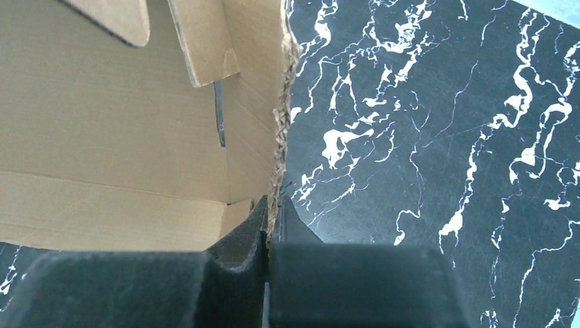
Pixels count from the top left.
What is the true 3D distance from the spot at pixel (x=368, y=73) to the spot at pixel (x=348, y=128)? 7 cm.
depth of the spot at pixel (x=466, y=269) 25 cm.
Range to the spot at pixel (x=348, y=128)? 29 cm.
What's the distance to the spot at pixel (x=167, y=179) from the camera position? 25 cm.
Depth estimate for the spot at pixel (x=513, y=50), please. 33 cm.
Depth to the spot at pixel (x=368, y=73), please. 31 cm.
